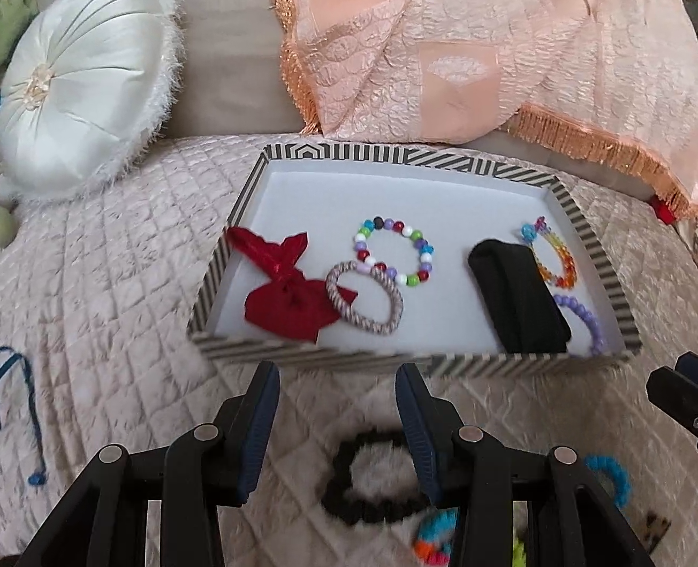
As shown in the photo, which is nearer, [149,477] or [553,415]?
[149,477]

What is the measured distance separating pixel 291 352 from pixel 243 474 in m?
0.119

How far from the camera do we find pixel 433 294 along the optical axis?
0.247 m

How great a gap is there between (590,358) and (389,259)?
0.175 meters

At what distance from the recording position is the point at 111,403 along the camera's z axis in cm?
17.9

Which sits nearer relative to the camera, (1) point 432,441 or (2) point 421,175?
(1) point 432,441

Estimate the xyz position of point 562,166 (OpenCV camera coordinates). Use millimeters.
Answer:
(326, -180, 404)

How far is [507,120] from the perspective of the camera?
362 mm

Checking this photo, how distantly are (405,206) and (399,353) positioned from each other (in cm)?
17.8

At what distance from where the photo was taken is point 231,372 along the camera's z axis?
0.204 meters

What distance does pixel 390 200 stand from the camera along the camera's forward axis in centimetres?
31.7

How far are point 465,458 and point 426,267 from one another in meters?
0.198

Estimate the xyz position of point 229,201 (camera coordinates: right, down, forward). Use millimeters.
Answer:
(-123, -85, 319)

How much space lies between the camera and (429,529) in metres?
0.136

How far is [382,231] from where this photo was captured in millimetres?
288

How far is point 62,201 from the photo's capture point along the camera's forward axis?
33.5 cm

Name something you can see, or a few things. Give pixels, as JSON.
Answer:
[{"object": "fuzzy black hair tie", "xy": [374, 476]}]

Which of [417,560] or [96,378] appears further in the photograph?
[96,378]
